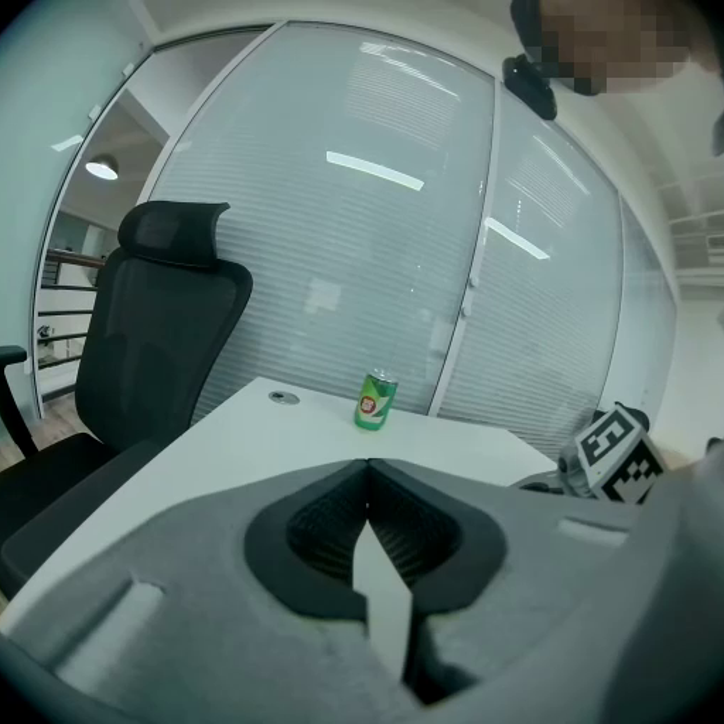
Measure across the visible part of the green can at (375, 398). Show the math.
Real size ≈ 11.2 cm
Edges: (366, 427), (384, 372)
Apparent size = √((384 − 366)² + (427 − 372)²) = 58 px
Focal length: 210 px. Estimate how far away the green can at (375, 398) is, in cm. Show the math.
Distance = focal length × real size ÷ apparent size = 210 × 11.2 ÷ 58 = 40.6 cm
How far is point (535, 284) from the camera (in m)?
0.646
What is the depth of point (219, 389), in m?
0.547
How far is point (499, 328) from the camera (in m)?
0.649
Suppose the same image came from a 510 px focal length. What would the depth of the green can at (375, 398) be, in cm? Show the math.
Distance = focal length × real size ÷ apparent size = 510 × 11.2 ÷ 58 = 98.5 cm
